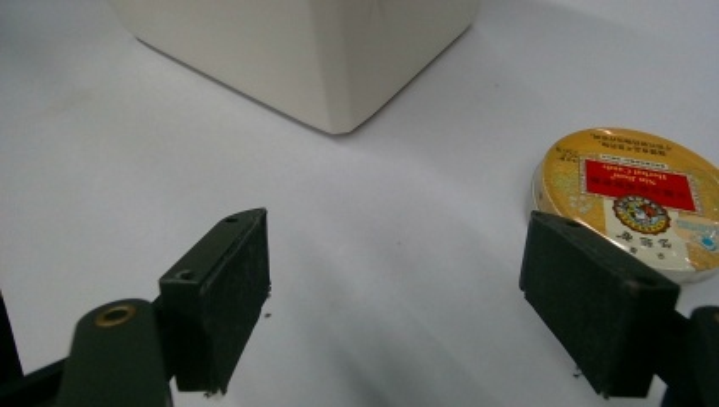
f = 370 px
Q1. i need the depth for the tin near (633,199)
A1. About 0.14m

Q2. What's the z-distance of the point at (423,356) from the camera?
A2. About 0.13m

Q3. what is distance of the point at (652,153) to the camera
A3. About 0.15m

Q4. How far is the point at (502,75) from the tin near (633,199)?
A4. About 0.12m

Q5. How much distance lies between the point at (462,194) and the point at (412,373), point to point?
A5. About 0.08m

